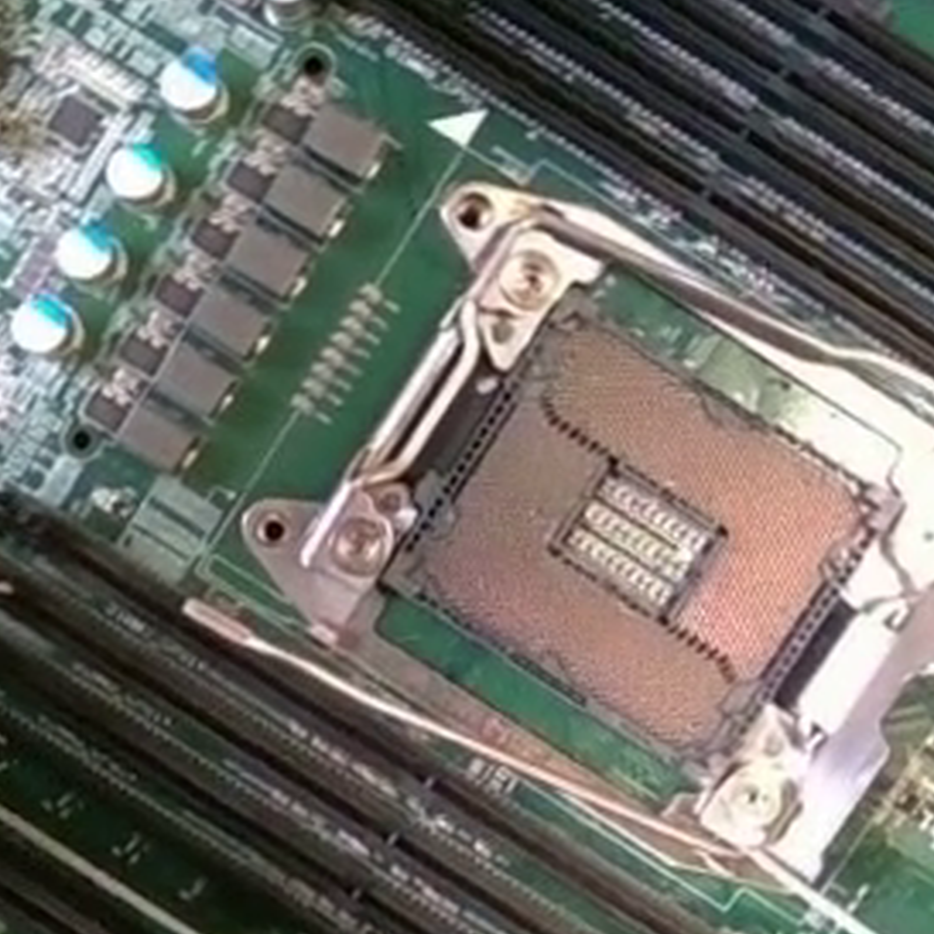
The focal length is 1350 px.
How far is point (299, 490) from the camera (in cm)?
20.6
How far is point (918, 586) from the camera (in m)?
0.197
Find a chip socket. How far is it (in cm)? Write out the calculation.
Position in the image: (627, 532)
Endpoints: (469, 436), (810, 638)
Apparent span = sqrt((810 - 469)**2 + (638 - 436)**2) = 396 px
Physical span ~ 5.9 cm
Depth = focal length * physical span / apparent span = 1350 * 5.9 / 396 = 20.1 cm
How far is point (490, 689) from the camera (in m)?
0.206
